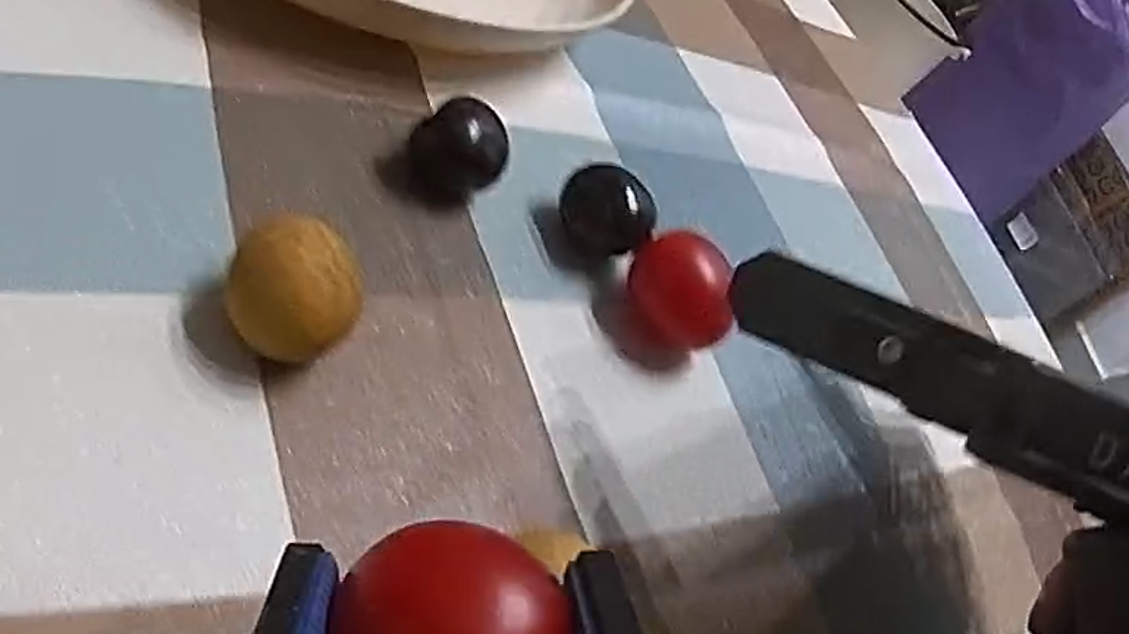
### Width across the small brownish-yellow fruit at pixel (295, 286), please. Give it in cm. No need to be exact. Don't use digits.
Three centimetres.

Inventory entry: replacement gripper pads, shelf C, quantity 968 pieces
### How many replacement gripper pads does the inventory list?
The inventory lists 968 pieces.

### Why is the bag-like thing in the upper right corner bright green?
It isn't green; the thing in the upper right corner is purple.

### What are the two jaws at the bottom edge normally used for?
Gripping and picking up objects

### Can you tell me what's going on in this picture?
A gripper holds a red ball-like object above a surface with a blue, brown and white check pattern, where more round objects lie near a pale dish and a black tool reaches in from the right.

